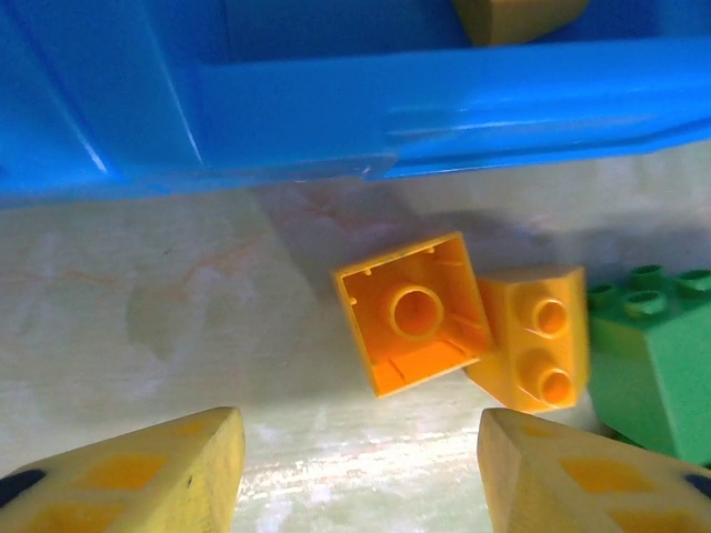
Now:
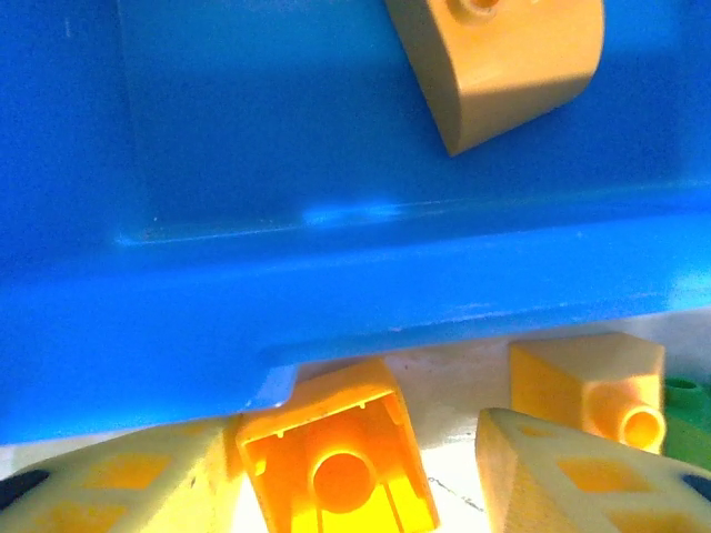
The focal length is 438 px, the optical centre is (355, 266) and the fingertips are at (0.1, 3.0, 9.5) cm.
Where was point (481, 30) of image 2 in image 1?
out of view
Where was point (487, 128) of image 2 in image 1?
[511, 29]
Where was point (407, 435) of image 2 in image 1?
[467, 273]
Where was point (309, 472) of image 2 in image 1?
[391, 305]
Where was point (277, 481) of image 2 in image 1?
[364, 314]
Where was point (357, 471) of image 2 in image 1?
[425, 308]
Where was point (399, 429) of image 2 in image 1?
[461, 269]
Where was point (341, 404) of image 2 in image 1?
[415, 247]
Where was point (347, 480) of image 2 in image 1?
[417, 315]
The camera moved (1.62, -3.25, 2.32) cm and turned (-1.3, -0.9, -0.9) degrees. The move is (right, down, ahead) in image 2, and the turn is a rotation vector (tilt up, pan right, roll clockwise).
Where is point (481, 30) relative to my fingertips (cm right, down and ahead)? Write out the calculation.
Match in image 1: out of view, so can't triangulate
Estimated depth ~ 7.7 cm
Right of the camera = (x - centre x) * depth / focal length = (481 - 355) * 7.7 / 438 = 2.2 cm
Down from the camera = (y - centre y) * depth / focal length = (30 - 266) * 7.7 / 438 = -4.1 cm
From the fingertips = (right, down, depth) - fingertips = (2.2, -4.1, 7.7) - (0.1, 3.0, 9.5) = (2.1, -7.1, -1.8) cm
Is that point where the fingertips would close? no
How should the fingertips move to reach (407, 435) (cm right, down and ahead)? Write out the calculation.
Match in image 1: (467, 273)
Lens distortion: small
With the camera's turn undone = (467, 273) rotated by (1.3, 0.9, 0.9) degrees = (474, 265)
Shift in y = 265 - 435 = -170 px
Pixels from centre = 265 - 266 = -1 px
Depth = (focal length * move down - pixels from centre * move ahead) / shift = (438 * (-3.25) - (-1) * 2.32) / (-170) = (-1423.5 - (-2.32)) / (-170) = -1421.18 / (-170) = 8.4 cm
Right of the camera = (x - centre x) * depth / focal length = (407 - 355) * 8.4 / 438 = 1.0 cm
Down from the camera = (y - centre y) * depth / focal length = (435 - 266) * 8.4 / 438 = 3.2 cm
From the fingertips = (right, down, depth) - fingertips = (1.0, 3.2, 8.4) - (0.1, 3.0, 9.5) = (0.9, 0.2, -1.1) cm
Is that point where the fingertips would close? yes
